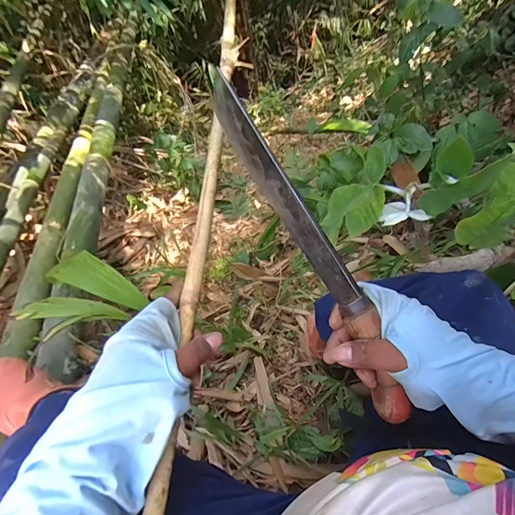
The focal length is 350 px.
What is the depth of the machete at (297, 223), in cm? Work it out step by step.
Opposite edges: (209, 64), (404, 422)
True span ≈ 36.4 cm
Apparent span = √((404 - 209)² + (422 - 64)²) = 408 px
Depth = focal length · true span / apparent span = 350 · 36.4 / 408 = 31.2 cm
